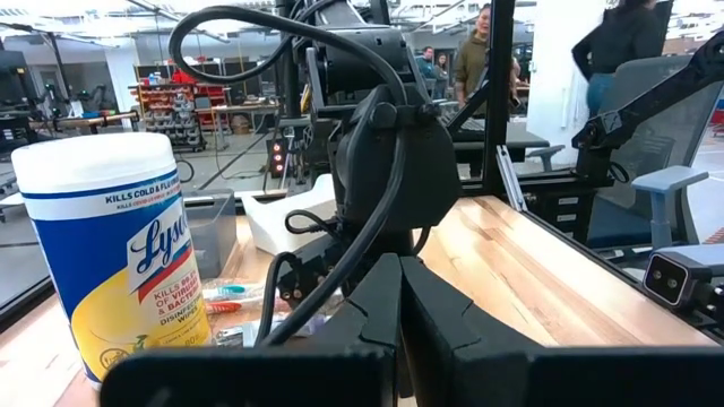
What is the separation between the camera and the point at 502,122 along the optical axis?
0.74 meters

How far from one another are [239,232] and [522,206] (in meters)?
0.53

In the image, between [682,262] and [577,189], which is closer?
[682,262]

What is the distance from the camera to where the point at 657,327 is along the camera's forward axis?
0.37 metres

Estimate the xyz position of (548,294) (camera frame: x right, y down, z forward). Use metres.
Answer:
(0.218, 0.104, 0.434)

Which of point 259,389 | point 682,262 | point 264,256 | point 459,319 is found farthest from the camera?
point 264,256

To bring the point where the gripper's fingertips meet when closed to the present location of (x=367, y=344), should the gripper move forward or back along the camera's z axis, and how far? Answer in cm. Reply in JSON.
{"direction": "back", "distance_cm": 5.1}

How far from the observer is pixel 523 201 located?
71.3cm

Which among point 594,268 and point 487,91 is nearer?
point 594,268

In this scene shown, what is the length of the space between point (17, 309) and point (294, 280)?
1.345ft

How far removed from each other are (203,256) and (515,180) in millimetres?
594

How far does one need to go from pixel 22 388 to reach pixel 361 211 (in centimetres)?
37.7

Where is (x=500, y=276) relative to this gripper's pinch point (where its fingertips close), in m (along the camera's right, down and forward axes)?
(0.167, 0.072, 0.369)

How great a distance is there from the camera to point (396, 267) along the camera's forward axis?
97mm

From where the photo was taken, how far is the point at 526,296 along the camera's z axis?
43.3 cm

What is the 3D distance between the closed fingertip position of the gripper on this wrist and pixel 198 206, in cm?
64.4

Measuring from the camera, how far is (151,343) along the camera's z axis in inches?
10.65

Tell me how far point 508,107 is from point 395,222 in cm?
64.1

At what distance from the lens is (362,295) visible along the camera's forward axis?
78 mm

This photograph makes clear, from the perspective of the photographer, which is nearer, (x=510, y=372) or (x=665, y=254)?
(x=510, y=372)

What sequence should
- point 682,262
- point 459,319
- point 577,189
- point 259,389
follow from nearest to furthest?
1. point 259,389
2. point 459,319
3. point 682,262
4. point 577,189

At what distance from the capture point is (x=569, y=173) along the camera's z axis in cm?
83.0

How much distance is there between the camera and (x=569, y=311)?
40.3 cm

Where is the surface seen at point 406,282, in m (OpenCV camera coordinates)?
(0.010, 0.018, 0.089)

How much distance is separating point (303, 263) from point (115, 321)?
0.14 metres

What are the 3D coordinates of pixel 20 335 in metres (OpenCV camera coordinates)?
(-0.382, 0.142, 0.403)

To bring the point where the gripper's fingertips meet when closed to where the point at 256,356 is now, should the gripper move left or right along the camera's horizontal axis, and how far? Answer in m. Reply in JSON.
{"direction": "left", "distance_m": 0.021}
